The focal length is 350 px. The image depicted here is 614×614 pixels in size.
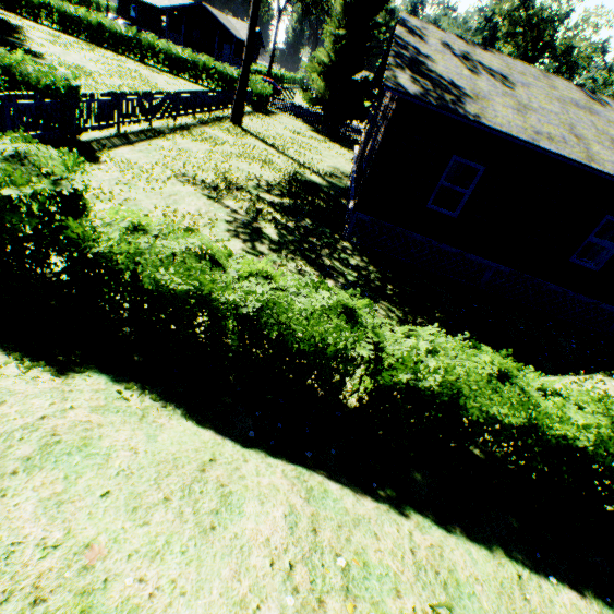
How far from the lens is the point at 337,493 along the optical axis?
4.23 meters

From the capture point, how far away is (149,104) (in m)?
15.2

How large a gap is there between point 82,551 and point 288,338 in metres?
2.77

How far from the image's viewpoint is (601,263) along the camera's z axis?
1130 centimetres

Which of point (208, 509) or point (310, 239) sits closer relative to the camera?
point (208, 509)

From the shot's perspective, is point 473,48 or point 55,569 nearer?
point 55,569

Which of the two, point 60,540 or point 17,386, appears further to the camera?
point 17,386

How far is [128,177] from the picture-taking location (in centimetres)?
1053

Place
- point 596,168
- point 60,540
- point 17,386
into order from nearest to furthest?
point 60,540 < point 17,386 < point 596,168

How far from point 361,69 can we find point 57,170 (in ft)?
104

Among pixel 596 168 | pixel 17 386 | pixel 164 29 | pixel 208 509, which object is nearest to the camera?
pixel 208 509

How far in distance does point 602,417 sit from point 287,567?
15.7 feet

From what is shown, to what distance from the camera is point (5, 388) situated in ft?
11.7

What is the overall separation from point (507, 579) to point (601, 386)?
6.34m

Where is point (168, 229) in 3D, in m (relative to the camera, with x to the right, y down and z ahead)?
(-2.02, -1.13, 5.10)

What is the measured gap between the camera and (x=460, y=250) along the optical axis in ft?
38.1

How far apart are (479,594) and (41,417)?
4866 millimetres

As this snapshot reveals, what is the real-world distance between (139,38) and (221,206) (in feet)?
101

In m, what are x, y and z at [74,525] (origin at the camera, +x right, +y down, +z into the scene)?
(-1.69, 1.59, 2.50)

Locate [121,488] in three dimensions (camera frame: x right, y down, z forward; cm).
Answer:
(-156, 152, 290)

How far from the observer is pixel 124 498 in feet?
9.25

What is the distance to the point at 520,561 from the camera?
447 cm

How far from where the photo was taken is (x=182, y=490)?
3.06 metres
